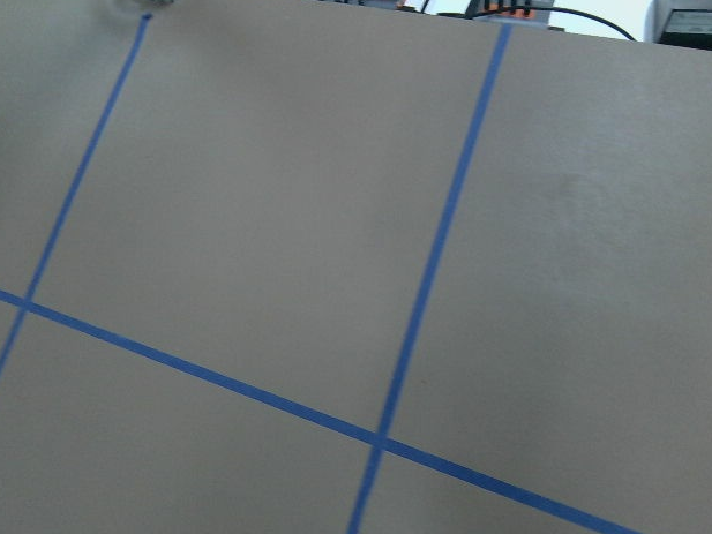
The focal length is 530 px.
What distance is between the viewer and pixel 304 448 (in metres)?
0.450

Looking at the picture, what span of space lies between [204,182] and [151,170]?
67 mm

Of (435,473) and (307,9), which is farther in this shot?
(307,9)

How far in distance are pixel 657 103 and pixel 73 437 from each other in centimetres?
60.8

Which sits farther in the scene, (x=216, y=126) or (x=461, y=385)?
(x=216, y=126)

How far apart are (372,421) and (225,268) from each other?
201mm

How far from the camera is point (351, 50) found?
0.543m

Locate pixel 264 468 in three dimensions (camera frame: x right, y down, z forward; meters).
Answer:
(-0.077, 0.172, 0.453)

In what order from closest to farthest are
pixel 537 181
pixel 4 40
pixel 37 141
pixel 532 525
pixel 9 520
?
pixel 532 525 < pixel 537 181 < pixel 9 520 < pixel 37 141 < pixel 4 40

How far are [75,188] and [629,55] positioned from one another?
0.569m

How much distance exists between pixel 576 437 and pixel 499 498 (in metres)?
0.075

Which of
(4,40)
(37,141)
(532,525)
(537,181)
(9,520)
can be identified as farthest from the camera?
(4,40)

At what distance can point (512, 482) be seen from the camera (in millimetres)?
406

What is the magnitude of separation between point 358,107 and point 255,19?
0.563ft

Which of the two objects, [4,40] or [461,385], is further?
[4,40]

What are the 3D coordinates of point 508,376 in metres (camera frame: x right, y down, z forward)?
(0.122, 0.088, 0.427)

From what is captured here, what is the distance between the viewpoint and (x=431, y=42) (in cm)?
52.3

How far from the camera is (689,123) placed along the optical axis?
444 millimetres

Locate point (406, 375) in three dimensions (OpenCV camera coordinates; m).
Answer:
(0.042, 0.091, 0.446)

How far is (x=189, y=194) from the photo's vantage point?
54.4 centimetres

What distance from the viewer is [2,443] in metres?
0.517

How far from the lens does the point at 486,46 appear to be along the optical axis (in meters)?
0.507

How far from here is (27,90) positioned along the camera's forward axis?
25.02 inches
